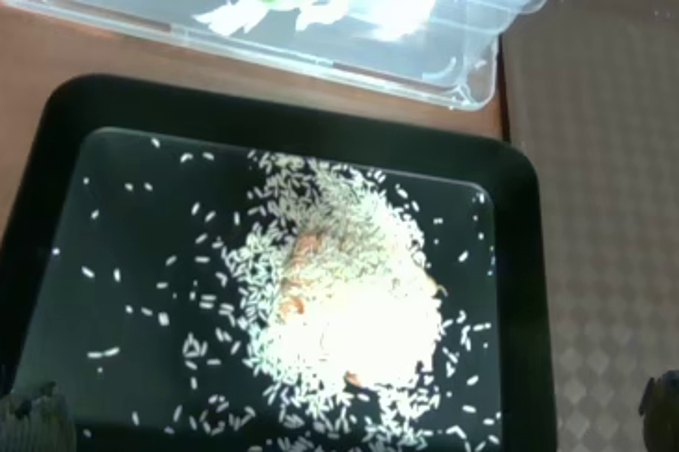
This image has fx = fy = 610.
The black tray seen at (121, 127) lies at roughly 347 mm from the camera.
The arm's lateral step to align the jaws with the black tray seen at (121, 127) is 132 mm left.
